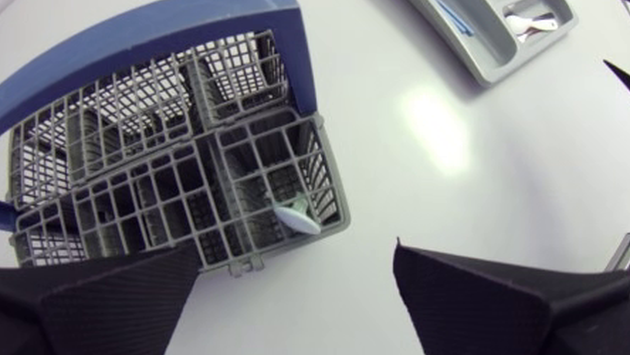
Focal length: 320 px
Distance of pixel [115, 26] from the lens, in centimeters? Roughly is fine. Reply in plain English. The camera is separated from pixel [115, 26] by 7cm.
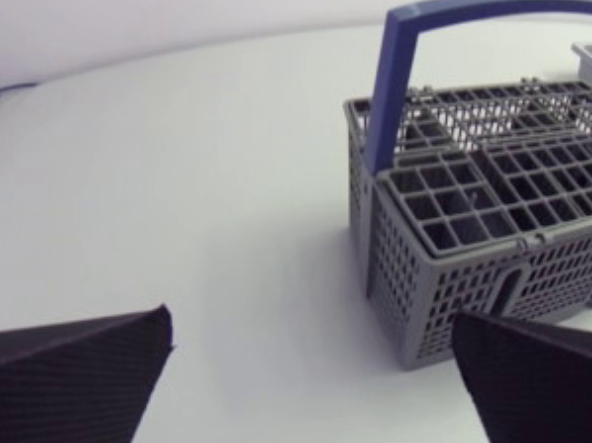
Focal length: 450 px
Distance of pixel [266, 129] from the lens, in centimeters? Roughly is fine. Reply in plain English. The camera is separated from pixel [266, 129] by 49cm.
